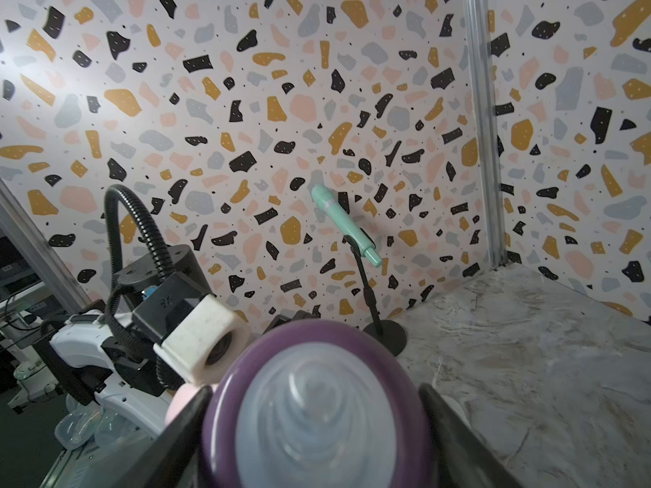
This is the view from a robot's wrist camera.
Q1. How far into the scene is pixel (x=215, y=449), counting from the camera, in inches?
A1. approximately 2.7 in

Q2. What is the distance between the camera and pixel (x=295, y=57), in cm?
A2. approximately 57.4 cm

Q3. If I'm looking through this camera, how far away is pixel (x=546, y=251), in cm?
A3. approximately 69.0 cm

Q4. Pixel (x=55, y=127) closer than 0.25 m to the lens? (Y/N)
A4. N

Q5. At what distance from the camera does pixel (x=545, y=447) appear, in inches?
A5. approximately 16.3 in

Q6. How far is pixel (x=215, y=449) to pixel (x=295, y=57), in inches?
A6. approximately 25.9 in

